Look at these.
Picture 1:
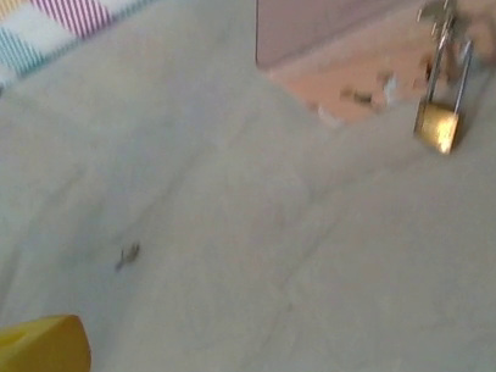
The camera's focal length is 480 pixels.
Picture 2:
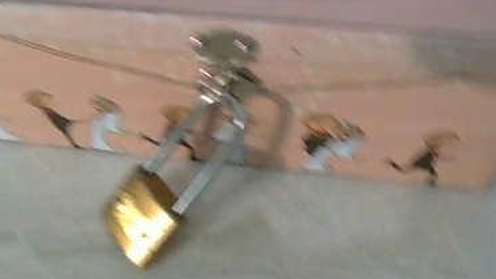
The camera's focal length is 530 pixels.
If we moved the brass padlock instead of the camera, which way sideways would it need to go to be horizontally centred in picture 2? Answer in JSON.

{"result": "right"}

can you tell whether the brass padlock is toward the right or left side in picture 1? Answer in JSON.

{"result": "right"}

